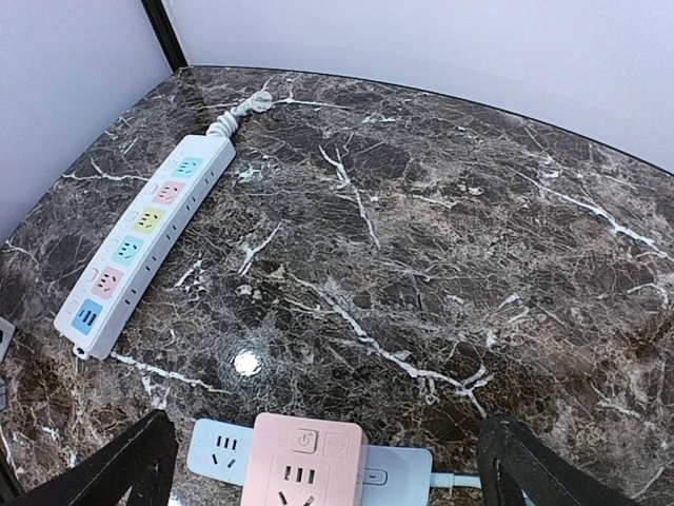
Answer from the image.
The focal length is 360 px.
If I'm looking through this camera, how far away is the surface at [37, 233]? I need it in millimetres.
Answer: around 451 millimetres
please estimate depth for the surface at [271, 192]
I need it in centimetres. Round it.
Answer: around 40 centimetres
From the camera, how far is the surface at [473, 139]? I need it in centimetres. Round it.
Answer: around 40 centimetres
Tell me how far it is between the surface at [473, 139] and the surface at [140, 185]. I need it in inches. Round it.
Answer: around 18 inches
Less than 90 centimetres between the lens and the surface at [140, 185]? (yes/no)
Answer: yes
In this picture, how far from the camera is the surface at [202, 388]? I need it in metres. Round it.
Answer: around 0.28 metres
